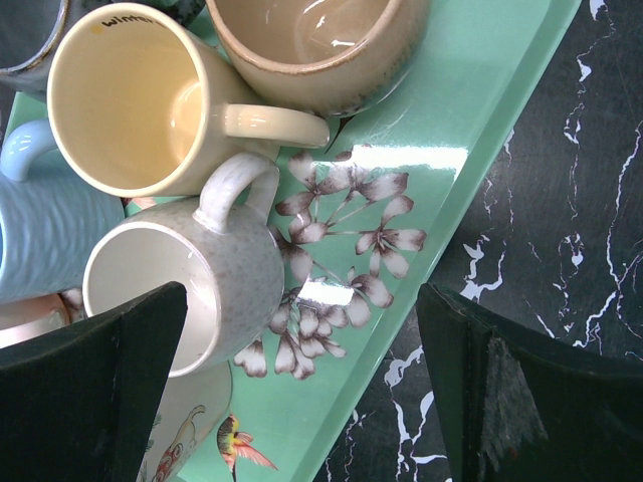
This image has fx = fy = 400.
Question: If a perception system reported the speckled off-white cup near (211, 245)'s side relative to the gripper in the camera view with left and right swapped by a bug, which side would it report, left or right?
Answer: Right.

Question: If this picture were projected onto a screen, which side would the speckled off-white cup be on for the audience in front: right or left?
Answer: Left.

